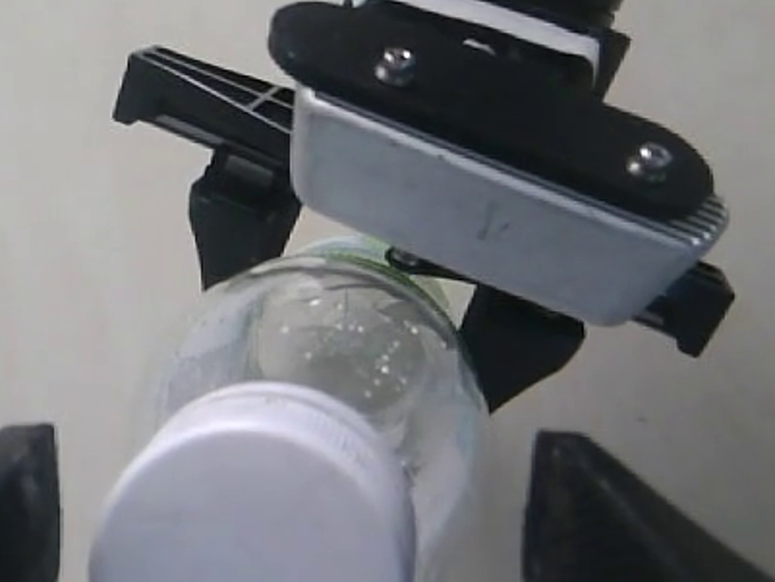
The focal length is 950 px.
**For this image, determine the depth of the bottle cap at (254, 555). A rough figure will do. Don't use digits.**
eleven centimetres

